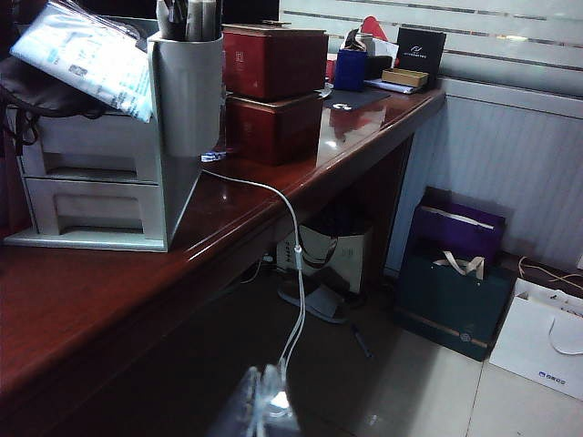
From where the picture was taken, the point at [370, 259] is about 155cm away.
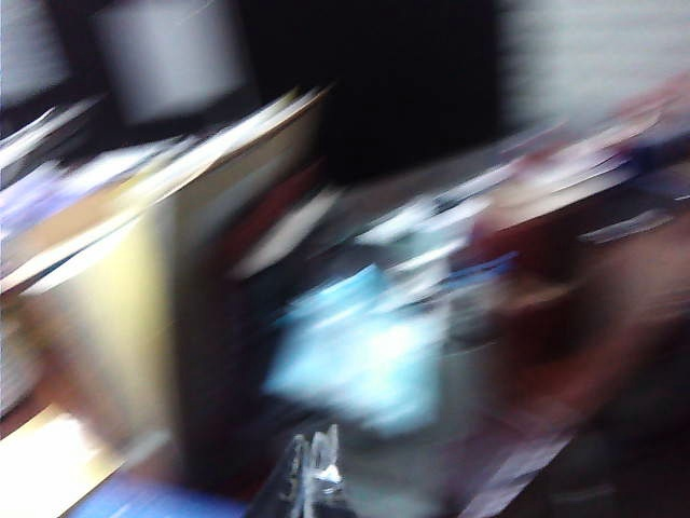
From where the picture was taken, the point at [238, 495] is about 46cm away.
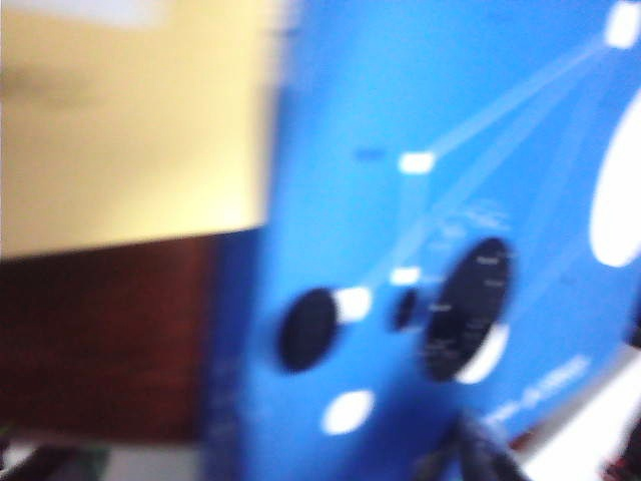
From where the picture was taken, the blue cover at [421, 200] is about 7cm away.
